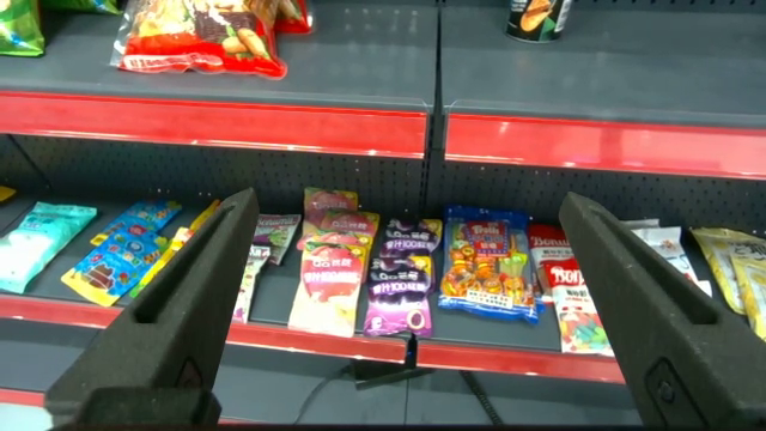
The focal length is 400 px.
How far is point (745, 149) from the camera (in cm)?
32.4
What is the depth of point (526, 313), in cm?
63.1
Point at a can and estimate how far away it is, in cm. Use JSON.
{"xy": [530, 24], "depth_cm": 44.3}
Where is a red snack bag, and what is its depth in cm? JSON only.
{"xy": [208, 36], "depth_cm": 39.2}
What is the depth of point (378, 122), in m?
0.35
